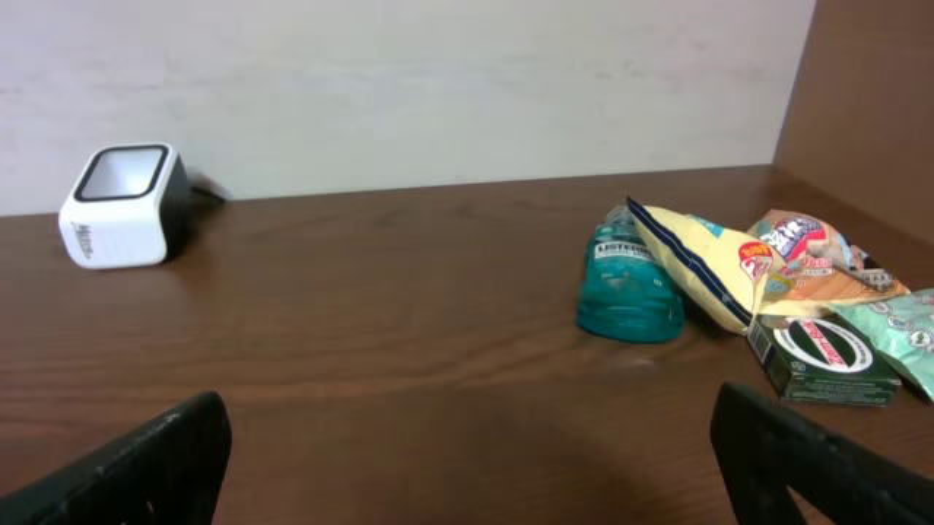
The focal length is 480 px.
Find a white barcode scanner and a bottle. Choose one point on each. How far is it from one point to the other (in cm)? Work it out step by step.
White barcode scanner: at (127, 203), depth ~ 42.8 cm
Bottle: at (631, 311), depth ~ 34.9 cm
Difference across the image ~ 43.9 cm
Depth difference = 42.8 - 34.9 = 7.9 cm
Total distance = sqrt(difference across the image**2 + depth difference**2) = sqrt(43.9**2 + 7.9**2) = 44.6 cm
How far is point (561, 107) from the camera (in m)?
0.584
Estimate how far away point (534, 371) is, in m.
0.334
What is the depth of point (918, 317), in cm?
32.6
